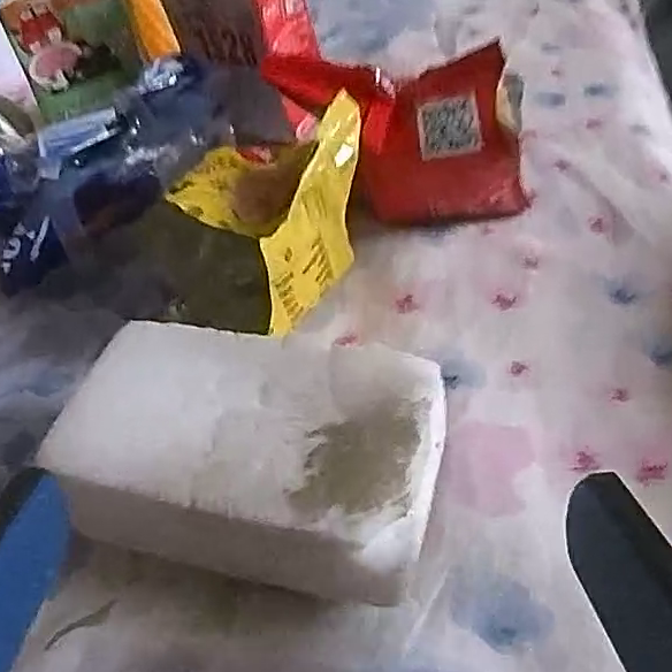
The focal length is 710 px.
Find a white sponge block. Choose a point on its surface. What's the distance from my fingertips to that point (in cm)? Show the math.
Where the fingertips would meet: pixel (319, 479), depth ~ 12.9 cm
White sponge block: pixel (251, 460), depth ~ 13.2 cm
Forward = object depth - fingertip depth = 13.2 - 12.9 = 0.3 cm
Right of the fingertips ~ -1.3 cm
Down from the fingertips ~ -0.3 cm
Total distance = sqrt(forward**2 + right**2 + down**2) = sqrt(0.3**2 + (-1.3)**2 + (-0.3)**2) = 1.4 cm
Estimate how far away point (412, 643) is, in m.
0.126
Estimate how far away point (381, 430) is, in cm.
13.3
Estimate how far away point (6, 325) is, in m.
0.229
